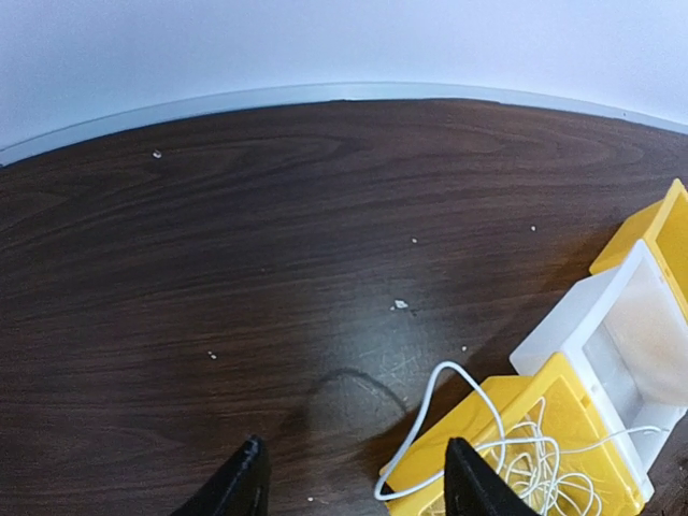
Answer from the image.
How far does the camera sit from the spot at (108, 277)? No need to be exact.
0.21 m
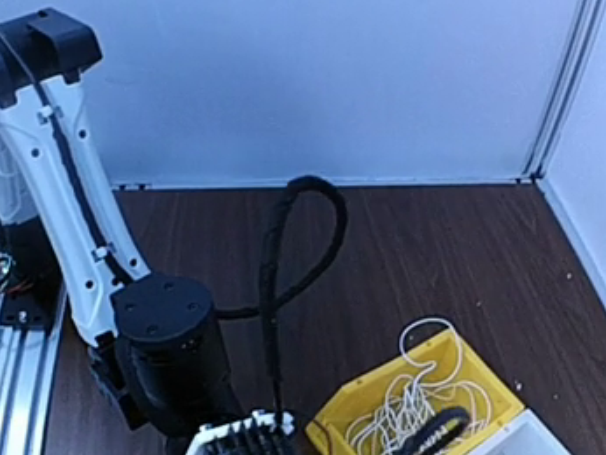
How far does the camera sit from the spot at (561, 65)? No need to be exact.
0.84 m
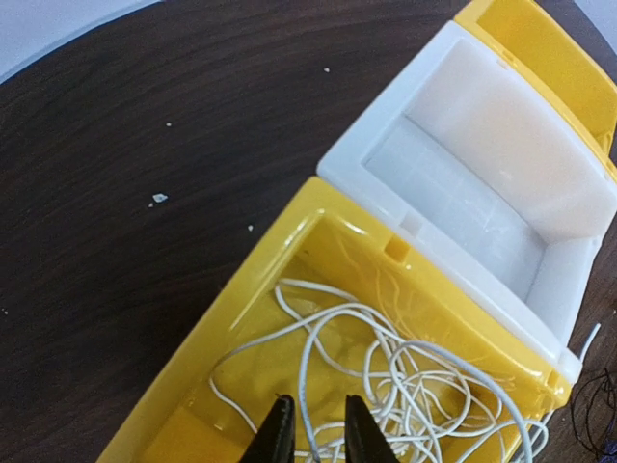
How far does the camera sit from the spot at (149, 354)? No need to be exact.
0.15 m
